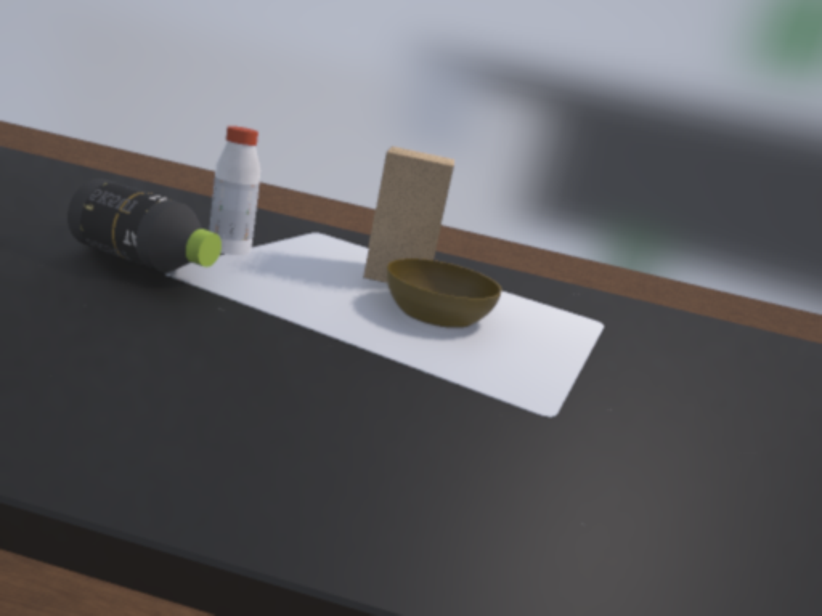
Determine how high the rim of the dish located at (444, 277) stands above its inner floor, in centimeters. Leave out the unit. 3.3
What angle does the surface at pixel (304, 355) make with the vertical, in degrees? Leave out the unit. 90
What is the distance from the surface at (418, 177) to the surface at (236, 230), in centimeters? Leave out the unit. 18.7
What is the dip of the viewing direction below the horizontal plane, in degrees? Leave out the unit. 19
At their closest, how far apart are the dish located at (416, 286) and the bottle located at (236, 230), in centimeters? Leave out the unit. 15.4
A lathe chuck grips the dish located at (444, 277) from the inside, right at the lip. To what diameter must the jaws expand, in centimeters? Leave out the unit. 10.4
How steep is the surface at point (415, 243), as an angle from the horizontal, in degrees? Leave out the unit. 90
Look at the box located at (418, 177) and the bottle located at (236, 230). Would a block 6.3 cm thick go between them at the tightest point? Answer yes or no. Yes.
